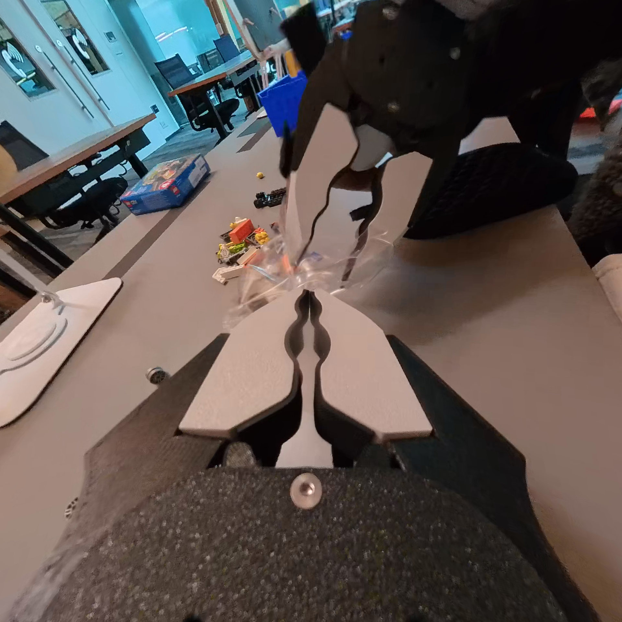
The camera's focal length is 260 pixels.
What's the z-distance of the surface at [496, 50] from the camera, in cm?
18.8
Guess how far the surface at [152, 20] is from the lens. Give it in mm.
4483
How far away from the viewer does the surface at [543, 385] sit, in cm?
16.0
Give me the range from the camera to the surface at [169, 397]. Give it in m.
0.071
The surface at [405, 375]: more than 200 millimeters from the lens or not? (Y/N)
N
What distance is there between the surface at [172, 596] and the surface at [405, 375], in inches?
2.7
